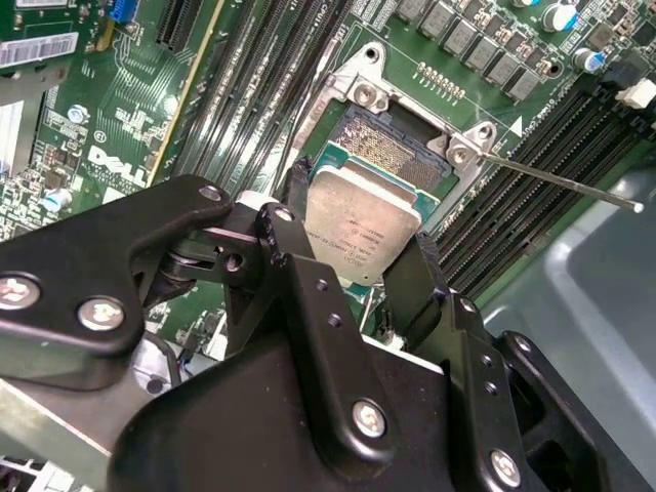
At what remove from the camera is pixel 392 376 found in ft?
0.276

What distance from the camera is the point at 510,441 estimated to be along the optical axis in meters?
0.075

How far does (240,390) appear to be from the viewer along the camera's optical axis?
2.51 inches

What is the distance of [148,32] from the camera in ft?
0.499

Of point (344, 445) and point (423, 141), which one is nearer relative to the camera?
point (344, 445)

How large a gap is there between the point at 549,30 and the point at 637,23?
1.24 inches

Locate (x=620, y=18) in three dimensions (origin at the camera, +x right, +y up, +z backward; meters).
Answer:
(0.104, 0.080, -0.142)

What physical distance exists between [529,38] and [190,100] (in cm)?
12.4

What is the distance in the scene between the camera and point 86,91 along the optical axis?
164mm

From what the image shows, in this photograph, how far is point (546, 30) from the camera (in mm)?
144

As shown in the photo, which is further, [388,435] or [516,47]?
[516,47]

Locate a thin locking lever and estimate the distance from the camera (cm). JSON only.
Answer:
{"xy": [559, 182], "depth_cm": 12.4}

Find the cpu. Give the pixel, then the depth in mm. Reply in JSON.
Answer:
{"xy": [364, 226], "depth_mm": 145}

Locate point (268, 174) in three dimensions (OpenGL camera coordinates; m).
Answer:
(-0.026, 0.030, -0.177)

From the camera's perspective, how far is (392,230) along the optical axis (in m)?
0.145

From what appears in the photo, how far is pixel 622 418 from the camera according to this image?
13.0cm

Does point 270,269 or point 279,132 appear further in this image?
point 279,132

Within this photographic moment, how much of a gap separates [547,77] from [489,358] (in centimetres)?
11.6

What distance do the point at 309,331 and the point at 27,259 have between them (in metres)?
0.047
